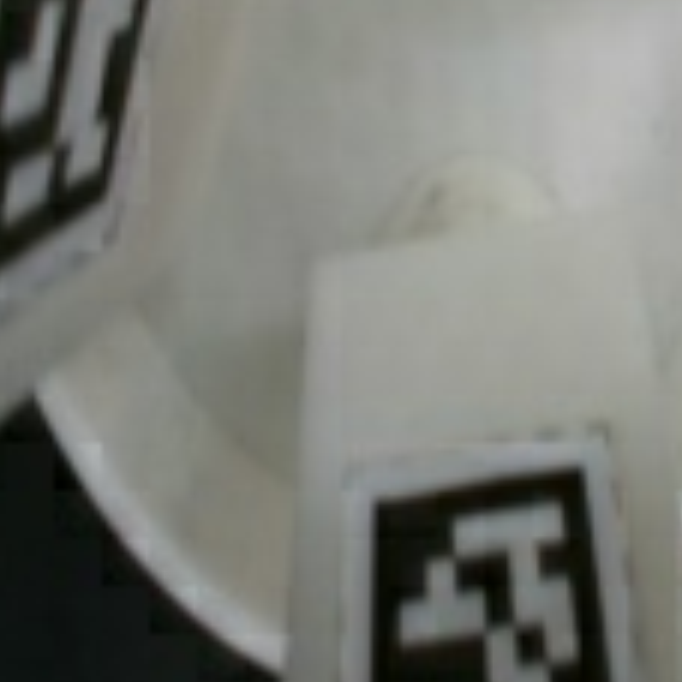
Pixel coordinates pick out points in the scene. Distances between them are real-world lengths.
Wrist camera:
The segment joining the point at (254, 385) and the point at (439, 385) has a length of 0.046 m.
Seen from the camera, the point at (254, 385) lies at a depth of 0.134 m.
The point at (517, 284) sits 0.098 m from the camera.
Measured from the camera, the farther of the point at (194, 643) and the point at (559, 14) is the point at (194, 643).
Between the point at (517, 284) and the point at (194, 643), the distance is 0.077 m.
Between the point at (146, 379) and the point at (439, 385), the one that comes first in depth is the point at (439, 385).
